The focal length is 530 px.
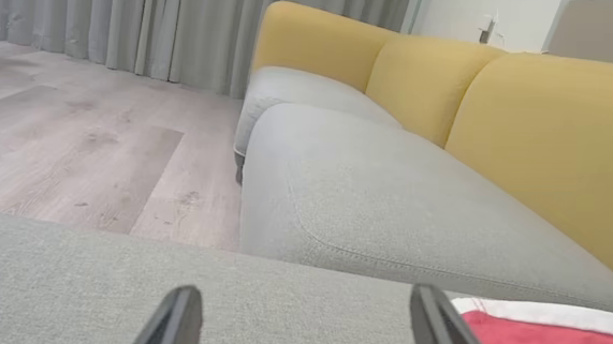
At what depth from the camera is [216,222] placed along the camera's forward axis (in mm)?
1460

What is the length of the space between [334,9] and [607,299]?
3.177 meters

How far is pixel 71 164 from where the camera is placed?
1.615 metres

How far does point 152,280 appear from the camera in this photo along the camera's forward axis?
0.356 m

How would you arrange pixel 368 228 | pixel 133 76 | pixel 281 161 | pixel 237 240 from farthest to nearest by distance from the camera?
pixel 133 76 → pixel 237 240 → pixel 281 161 → pixel 368 228

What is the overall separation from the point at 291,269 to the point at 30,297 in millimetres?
210

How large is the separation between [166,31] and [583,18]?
2.544 metres

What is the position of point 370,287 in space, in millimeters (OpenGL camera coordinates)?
(56, -101, -451)

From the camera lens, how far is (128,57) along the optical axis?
3.531 meters

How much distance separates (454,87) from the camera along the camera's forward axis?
5.849 feet

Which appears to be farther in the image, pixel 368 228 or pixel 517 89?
pixel 517 89

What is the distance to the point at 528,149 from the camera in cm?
126.0

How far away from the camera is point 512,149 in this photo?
1.337 metres

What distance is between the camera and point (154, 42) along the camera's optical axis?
353.9 centimetres

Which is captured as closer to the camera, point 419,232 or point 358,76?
point 419,232

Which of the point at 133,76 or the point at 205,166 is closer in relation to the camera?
the point at 205,166

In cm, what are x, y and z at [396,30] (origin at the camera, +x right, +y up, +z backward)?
(59.7, 92.8, -370.7)

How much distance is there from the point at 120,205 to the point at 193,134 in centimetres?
99.9

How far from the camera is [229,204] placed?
1624 mm

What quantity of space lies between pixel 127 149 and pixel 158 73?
1.796 meters

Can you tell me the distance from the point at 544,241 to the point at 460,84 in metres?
1.031

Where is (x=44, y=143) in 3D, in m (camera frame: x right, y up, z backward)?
(-0.860, 0.093, -1.748)

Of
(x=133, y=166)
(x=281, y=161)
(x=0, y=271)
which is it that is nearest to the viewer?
(x=0, y=271)
